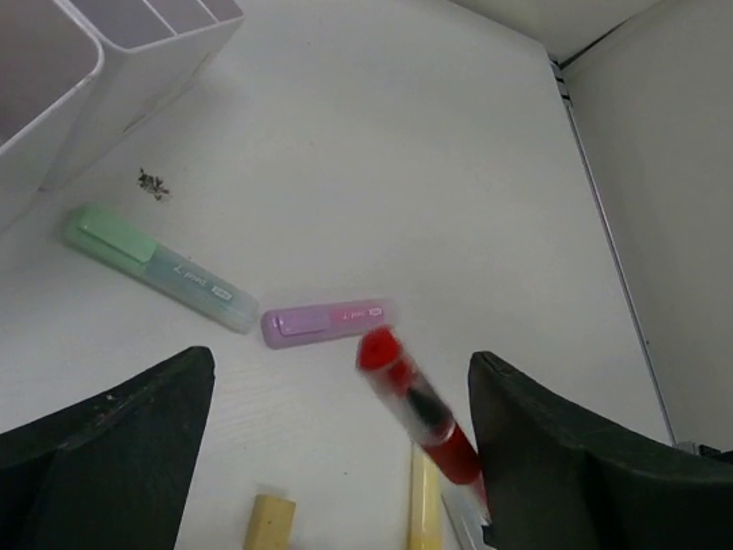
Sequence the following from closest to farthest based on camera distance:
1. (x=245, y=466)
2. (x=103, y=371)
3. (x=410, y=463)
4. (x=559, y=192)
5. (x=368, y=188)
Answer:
(x=103, y=371) < (x=245, y=466) < (x=410, y=463) < (x=368, y=188) < (x=559, y=192)

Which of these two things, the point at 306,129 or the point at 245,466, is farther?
the point at 306,129

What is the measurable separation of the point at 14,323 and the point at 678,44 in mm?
868

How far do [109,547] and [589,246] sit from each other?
0.70m

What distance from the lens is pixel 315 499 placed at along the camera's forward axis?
332 mm

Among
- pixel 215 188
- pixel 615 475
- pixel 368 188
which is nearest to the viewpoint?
pixel 615 475

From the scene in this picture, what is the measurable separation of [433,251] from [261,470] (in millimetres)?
250

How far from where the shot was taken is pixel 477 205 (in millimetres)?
549

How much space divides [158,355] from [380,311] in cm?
17.1

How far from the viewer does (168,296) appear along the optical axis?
0.31 m

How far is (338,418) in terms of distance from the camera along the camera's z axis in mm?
363

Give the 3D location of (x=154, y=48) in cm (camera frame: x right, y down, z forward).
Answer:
(-8.3, -8.9, 20.9)

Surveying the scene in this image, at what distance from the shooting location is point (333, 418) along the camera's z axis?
35.9cm

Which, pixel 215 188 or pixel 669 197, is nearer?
pixel 215 188

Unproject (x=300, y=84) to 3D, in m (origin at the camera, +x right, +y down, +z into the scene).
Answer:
(-0.054, -0.154, 0.435)

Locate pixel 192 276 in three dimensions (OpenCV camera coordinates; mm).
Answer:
(-103, 1, 311)

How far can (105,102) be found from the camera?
21.7cm

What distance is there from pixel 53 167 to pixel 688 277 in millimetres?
808

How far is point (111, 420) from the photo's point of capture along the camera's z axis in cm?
9.0

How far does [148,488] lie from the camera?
0.327 ft

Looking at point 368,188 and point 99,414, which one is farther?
point 368,188

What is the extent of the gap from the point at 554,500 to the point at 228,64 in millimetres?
388

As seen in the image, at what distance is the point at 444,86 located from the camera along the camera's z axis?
574 millimetres
